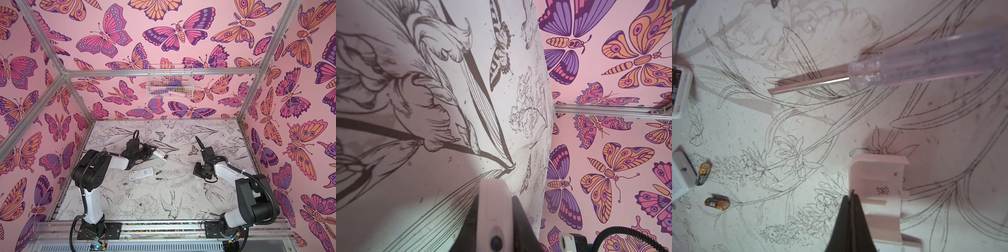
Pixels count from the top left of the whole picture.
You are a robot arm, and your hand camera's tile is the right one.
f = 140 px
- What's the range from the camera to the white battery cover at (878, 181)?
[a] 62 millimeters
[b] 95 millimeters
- [b] 95 millimeters
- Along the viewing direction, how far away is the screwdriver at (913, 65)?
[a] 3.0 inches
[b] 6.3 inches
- [a] 3.0 inches
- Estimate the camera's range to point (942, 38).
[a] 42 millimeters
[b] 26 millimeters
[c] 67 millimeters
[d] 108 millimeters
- [c] 67 millimeters
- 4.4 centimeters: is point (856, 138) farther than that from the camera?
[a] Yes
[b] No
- [a] Yes
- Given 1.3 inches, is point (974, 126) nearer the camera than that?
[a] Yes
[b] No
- [b] No
